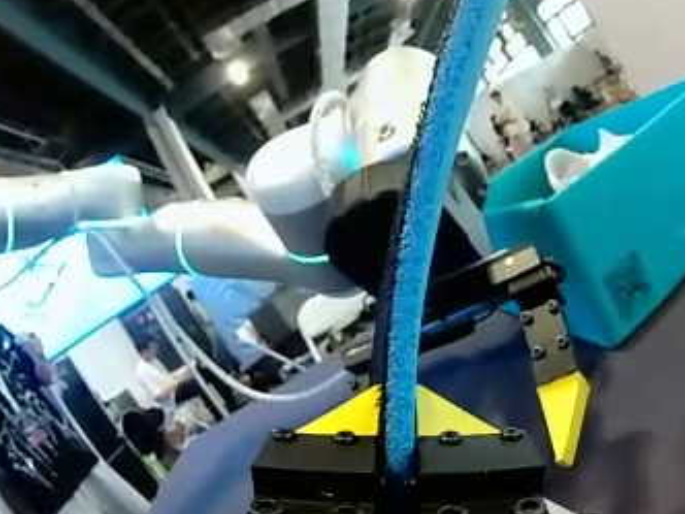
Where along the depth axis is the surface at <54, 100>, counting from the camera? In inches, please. 201.4 in
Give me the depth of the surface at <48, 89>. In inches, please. 190.5 in
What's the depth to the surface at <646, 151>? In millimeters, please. 295 mm
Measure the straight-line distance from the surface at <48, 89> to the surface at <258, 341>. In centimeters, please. 514.1 cm
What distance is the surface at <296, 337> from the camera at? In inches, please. 101.9 in
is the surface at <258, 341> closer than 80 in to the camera no
